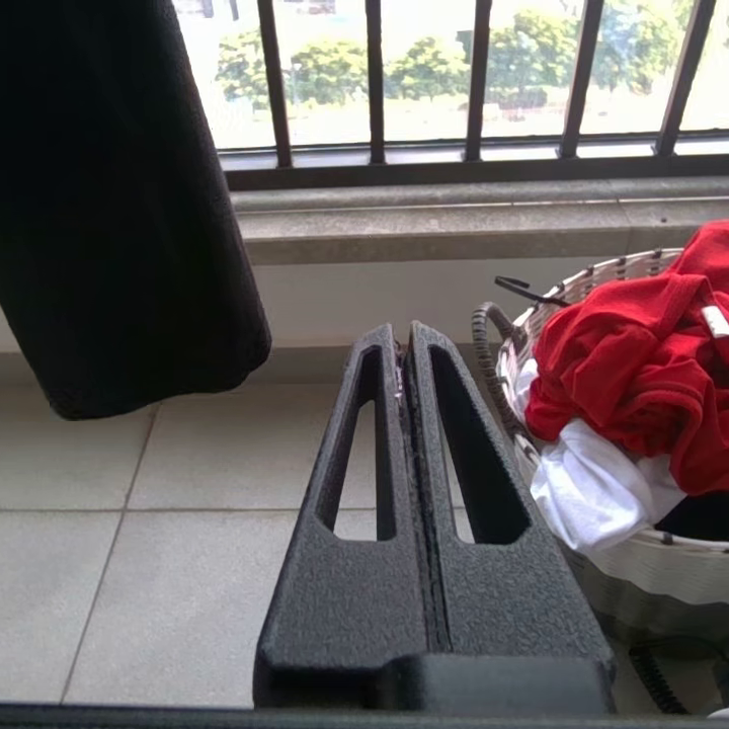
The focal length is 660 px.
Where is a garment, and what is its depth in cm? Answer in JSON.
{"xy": [667, 357], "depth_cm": 46.3}
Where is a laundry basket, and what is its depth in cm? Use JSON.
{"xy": [671, 585], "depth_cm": 52.2}
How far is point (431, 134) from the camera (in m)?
0.92
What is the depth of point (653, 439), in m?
0.48
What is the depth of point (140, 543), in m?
0.86
